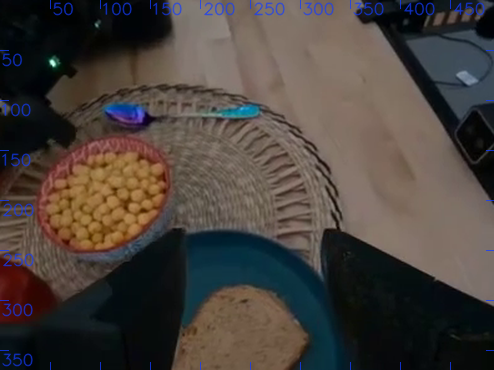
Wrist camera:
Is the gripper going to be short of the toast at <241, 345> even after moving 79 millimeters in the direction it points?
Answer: yes
